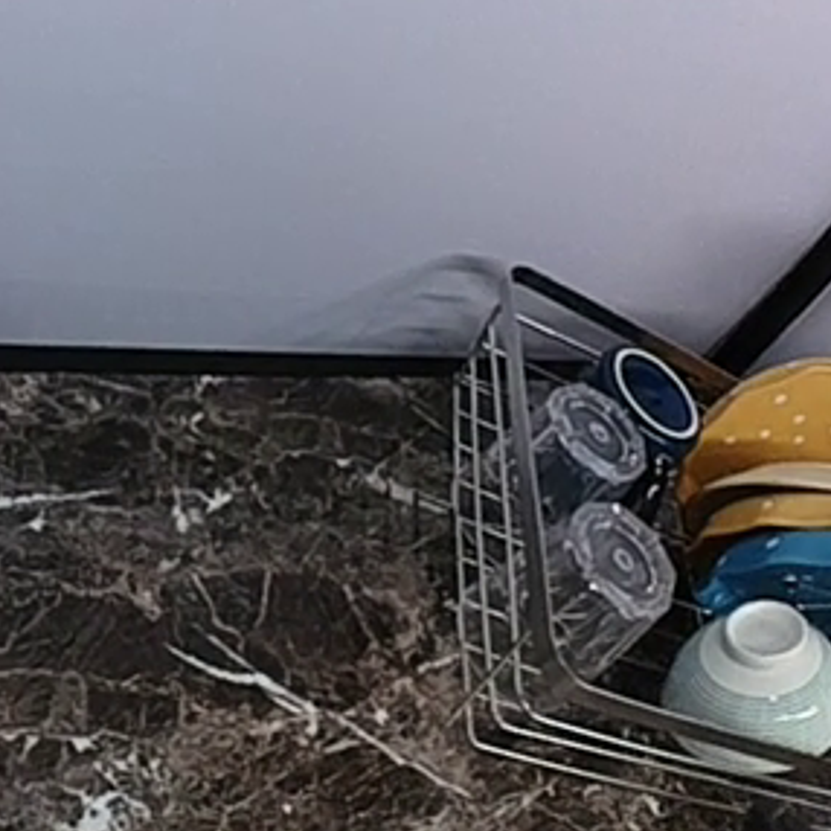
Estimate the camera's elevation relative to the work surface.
Around 385 mm
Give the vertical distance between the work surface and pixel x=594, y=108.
Around 214 mm
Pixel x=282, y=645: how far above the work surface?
Around 0 mm
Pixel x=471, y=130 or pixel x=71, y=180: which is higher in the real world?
Pixel x=471, y=130
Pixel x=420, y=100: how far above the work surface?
Around 187 mm
